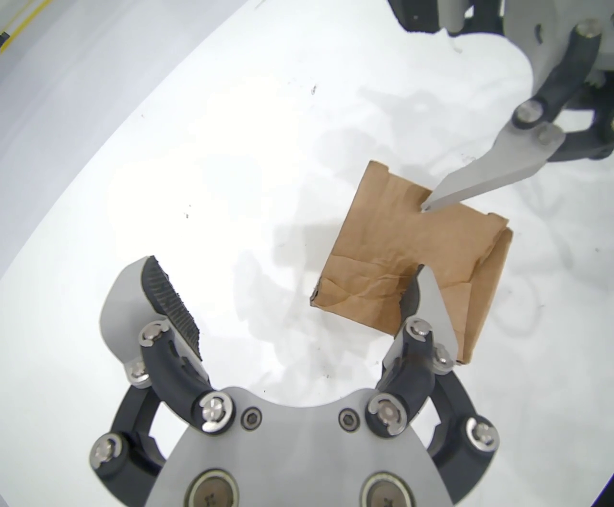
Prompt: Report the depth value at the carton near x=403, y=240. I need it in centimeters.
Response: approximately 12.0 cm

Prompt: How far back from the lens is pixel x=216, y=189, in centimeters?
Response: approximately 21.7 cm

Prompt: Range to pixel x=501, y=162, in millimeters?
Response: approximately 83 mm

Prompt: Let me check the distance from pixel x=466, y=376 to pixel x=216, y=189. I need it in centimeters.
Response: approximately 27.1 cm

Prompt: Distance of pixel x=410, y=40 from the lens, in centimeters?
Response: approximately 22.7 cm

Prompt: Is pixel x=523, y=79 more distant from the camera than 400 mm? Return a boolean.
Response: false

